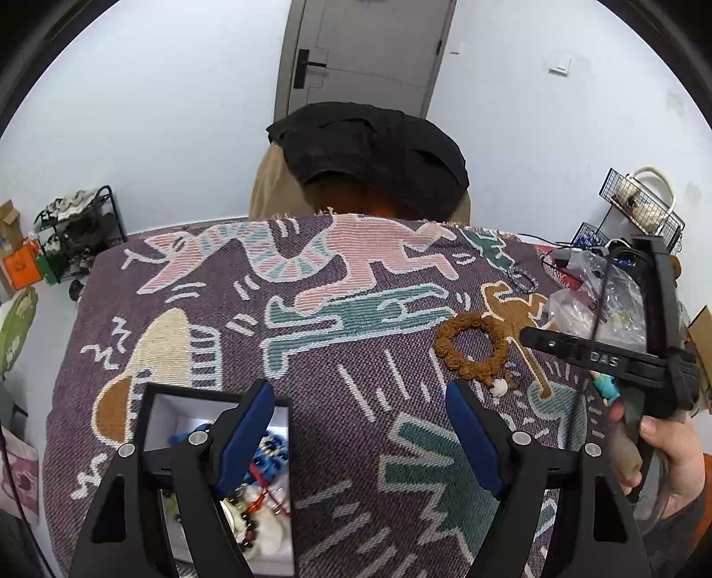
**Q: distance between pixel <243, 204> and pixel <503, 364>? Use inches. Just the number.**
64.6

**Which lies at the greater depth: pixel <582, 347> or pixel <503, 364>?**
pixel <503, 364>

**Is pixel <450, 427> at a shallower depth than pixel <252, 86>? (Y/N)**
Y

**Between pixel <582, 347> and pixel <450, 427>, how far is it? Use inches. Just the number.**
5.2

**What's the camera depth reading for pixel <243, 204>? Use inches. Just the number.**
58.1

